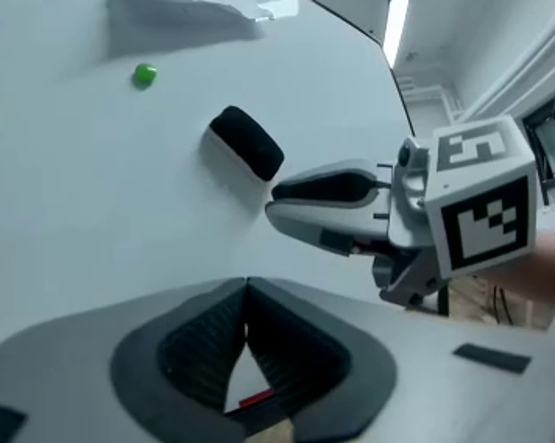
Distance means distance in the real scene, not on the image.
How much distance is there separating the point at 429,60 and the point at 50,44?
4334 millimetres

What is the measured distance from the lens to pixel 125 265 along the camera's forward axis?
8.55 inches

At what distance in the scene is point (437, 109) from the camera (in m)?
2.985

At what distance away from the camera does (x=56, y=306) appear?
0.569 feet

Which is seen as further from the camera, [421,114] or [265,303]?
[421,114]

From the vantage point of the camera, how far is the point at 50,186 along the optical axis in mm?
171

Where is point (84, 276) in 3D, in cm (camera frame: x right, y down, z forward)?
(-18.7, 6.5, 19.2)

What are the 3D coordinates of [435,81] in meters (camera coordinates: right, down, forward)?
(2.492, -1.962, 2.895)

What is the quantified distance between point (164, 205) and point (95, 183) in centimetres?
7.8

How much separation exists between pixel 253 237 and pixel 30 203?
25.8 cm

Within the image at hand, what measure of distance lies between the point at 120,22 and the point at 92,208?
256 millimetres

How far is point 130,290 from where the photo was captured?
0.716ft

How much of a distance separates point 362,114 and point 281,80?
9.00 inches

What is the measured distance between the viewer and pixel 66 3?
0.483 feet

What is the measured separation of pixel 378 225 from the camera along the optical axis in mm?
166

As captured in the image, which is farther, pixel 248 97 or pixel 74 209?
pixel 248 97

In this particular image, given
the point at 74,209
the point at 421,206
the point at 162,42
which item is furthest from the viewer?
the point at 162,42

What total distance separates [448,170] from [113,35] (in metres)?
0.384

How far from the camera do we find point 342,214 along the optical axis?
18.1 centimetres

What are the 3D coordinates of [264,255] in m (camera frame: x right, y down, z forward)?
(-0.017, 0.044, 0.315)

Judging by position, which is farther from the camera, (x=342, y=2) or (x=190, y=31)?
(x=342, y=2)

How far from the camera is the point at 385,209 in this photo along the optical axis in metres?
0.172

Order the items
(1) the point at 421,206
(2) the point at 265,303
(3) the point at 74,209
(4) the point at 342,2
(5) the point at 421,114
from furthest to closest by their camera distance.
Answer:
1. (5) the point at 421,114
2. (4) the point at 342,2
3. (3) the point at 74,209
4. (1) the point at 421,206
5. (2) the point at 265,303
